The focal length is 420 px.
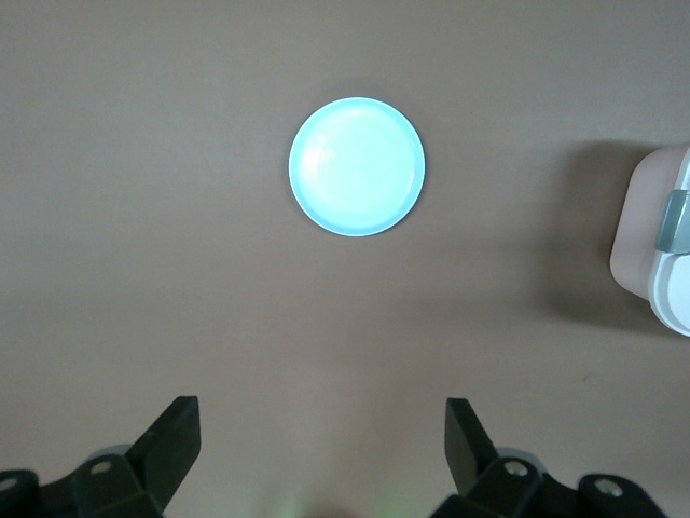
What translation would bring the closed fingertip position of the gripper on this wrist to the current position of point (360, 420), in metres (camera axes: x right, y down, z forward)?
(0.029, 0.183, 0.488)

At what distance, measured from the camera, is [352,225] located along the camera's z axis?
59.3cm

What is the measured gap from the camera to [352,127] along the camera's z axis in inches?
22.44

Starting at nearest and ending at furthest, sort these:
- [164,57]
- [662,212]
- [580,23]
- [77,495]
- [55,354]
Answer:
1. [77,495]
2. [662,212]
3. [580,23]
4. [164,57]
5. [55,354]

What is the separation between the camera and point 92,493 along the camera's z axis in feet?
0.31

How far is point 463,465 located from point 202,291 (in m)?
0.57

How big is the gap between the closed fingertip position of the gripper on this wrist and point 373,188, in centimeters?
45.4

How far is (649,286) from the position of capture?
0.45 meters

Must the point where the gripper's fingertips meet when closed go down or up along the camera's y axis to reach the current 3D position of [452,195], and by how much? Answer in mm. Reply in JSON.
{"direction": "up", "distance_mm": 157}

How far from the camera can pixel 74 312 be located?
65.1 cm

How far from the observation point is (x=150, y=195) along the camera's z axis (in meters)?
0.61

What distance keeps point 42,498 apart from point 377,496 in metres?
0.67

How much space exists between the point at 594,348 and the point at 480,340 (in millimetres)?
166

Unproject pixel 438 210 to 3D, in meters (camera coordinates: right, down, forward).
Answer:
(0.126, -0.074, 0.589)

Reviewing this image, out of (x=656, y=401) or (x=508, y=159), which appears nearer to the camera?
(x=508, y=159)

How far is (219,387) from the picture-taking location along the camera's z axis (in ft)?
2.16

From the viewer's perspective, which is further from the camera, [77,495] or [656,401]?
[656,401]

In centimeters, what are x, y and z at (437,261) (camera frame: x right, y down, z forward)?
(12.7, -0.3, 60.1)

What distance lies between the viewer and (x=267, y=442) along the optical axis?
67.0cm

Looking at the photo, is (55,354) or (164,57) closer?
(164,57)

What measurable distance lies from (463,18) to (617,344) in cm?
50.5

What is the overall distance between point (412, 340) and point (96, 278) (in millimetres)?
492

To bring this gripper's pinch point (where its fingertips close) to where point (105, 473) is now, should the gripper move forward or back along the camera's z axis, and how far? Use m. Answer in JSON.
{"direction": "back", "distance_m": 0.062}

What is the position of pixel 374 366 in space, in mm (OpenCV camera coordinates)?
(40, 156, 635)

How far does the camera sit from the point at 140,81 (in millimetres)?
583

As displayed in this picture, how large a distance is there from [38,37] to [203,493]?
0.74 m

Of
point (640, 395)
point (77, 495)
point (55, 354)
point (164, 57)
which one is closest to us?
point (77, 495)
